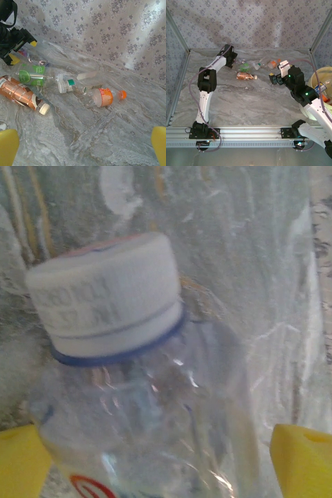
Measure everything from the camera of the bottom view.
Prompt: So how far away from us is the point at (34, 460) in this picture?
[A] 14 centimeters
[B] 8 centimeters
Response: [B]

Prompt: So how far away from us is the point at (250, 361) in this picture?
[A] 4 centimeters
[B] 8 centimeters
[C] 30 centimeters
[D] 15 centimeters
Response: [D]

Prompt: So how far away from us is the point at (254, 412) in this picture?
[A] 37 centimeters
[B] 17 centimeters
[C] 80 centimeters
[D] 8 centimeters
Response: [B]

Prompt: So how far away from us is the point at (222, 212) in this picture?
[A] 70 centimeters
[B] 11 centimeters
[C] 38 centimeters
[D] 21 centimeters
Response: [B]

Prompt: So how far away from us is the point at (242, 353) in this picture?
[A] 30 centimeters
[B] 15 centimeters
[C] 61 centimeters
Response: [B]

Prompt: So how far away from us is the point at (116, 177) in this picture?
[A] 13 centimeters
[B] 8 centimeters
Response: [B]

Prompt: the camera and the point at (50, 214) more than 20 centimeters apart?
[A] No
[B] Yes
Response: [A]

Prompt: Checking: how far is the point at (250, 361) from the point at (116, 177)?
[A] 28 centimeters
[B] 7 centimeters
[C] 11 centimeters
[D] 18 centimeters
Response: [C]

